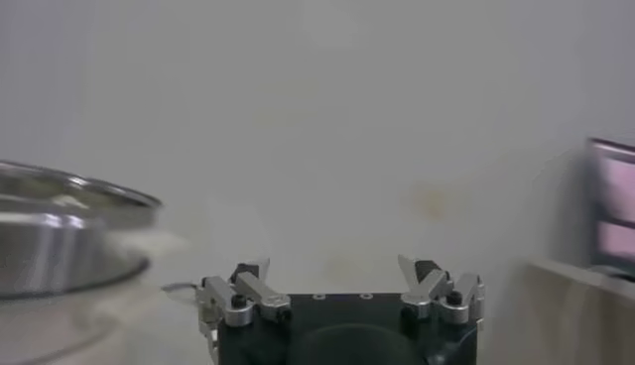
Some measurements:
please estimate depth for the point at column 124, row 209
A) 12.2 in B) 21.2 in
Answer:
A
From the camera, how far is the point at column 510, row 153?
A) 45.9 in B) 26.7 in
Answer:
B
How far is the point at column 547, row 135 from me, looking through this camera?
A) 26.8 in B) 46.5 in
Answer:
A
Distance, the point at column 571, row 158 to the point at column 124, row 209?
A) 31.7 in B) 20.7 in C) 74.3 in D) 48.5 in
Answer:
A
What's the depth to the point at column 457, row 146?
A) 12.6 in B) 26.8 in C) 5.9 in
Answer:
B
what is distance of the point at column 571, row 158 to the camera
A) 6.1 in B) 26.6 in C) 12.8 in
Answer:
B
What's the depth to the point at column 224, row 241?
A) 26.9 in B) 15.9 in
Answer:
A
